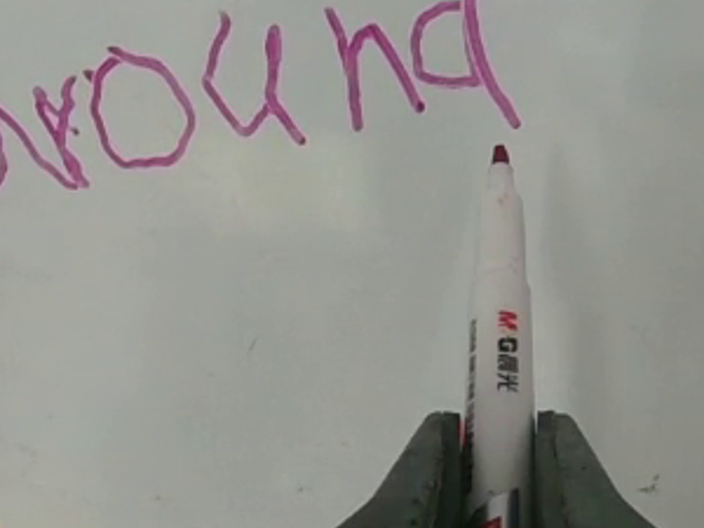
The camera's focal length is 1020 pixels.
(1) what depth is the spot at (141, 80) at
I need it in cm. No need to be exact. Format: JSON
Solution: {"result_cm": 25}
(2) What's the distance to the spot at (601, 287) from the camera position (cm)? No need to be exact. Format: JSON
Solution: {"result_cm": 24}
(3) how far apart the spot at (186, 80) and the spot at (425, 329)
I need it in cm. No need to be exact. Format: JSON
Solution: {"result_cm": 8}
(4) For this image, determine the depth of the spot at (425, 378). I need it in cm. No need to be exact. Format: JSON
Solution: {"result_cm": 26}
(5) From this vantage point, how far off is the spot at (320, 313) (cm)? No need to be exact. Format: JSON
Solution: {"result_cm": 26}
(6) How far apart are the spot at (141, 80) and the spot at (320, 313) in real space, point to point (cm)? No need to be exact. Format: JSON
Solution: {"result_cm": 7}
